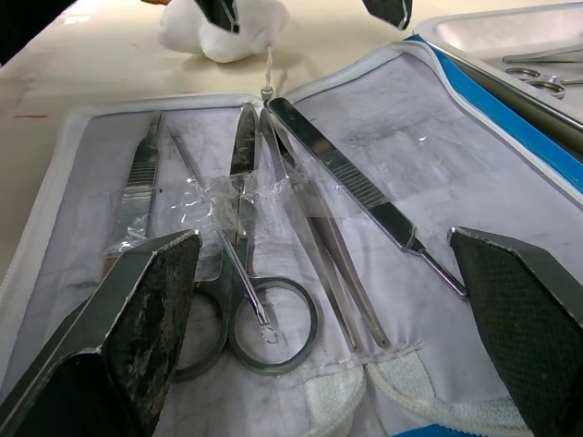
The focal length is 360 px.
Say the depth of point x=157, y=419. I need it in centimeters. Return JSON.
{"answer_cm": 6.7}
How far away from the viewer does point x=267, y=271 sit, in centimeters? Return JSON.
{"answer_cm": 10.0}
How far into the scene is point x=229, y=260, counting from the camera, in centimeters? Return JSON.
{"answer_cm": 9.6}
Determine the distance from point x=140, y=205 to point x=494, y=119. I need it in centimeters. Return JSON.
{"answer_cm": 12.4}
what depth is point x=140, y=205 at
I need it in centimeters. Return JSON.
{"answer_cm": 11.0}
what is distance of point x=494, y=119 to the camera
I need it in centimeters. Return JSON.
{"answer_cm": 13.0}
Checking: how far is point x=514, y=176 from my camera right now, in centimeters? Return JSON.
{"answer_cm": 11.2}
